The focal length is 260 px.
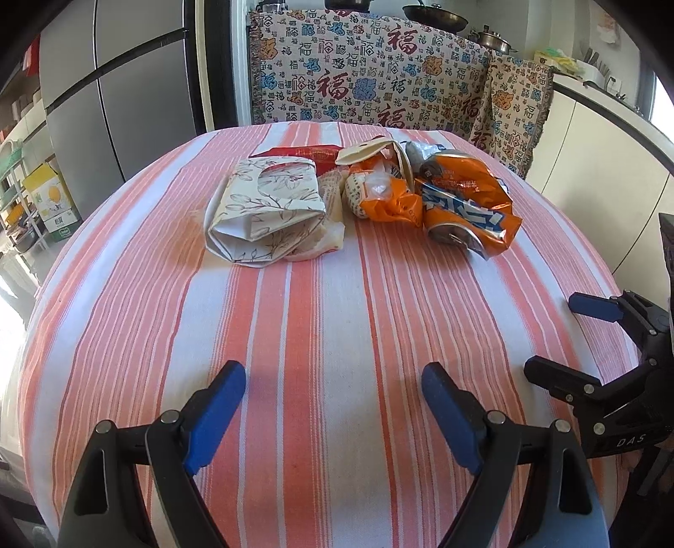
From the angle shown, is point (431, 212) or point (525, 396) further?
point (431, 212)

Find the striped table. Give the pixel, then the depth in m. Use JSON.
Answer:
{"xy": [294, 337], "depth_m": 0.133}

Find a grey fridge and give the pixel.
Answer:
(126, 97)

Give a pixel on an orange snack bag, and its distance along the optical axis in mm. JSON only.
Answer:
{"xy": [468, 210], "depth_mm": 153}

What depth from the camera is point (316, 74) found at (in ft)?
2.31

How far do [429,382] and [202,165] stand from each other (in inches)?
12.56

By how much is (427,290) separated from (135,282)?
20.4 centimetres

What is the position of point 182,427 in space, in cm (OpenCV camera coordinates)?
(-4.7, 4.5, 6.3)

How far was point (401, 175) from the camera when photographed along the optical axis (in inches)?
7.46

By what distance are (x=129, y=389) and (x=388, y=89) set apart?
1096 mm

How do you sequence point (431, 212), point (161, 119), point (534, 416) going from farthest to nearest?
point (161, 119) → point (431, 212) → point (534, 416)

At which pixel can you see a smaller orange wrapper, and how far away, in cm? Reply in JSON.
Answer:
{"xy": [383, 197], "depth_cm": 15.4}

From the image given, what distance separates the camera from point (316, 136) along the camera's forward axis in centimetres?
31.9

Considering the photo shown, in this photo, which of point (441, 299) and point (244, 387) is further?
point (441, 299)

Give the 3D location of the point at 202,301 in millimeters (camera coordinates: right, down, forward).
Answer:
(-78, 9, 143)

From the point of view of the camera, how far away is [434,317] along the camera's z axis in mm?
144

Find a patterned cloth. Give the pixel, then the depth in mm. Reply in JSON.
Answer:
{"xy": [362, 92], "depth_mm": 770}

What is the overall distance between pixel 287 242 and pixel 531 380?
17.5cm

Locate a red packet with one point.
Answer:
(303,153)

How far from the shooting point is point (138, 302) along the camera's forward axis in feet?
0.46

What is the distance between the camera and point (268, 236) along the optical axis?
5.86 inches

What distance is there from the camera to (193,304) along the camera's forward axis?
0.463 feet

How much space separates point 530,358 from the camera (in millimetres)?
117
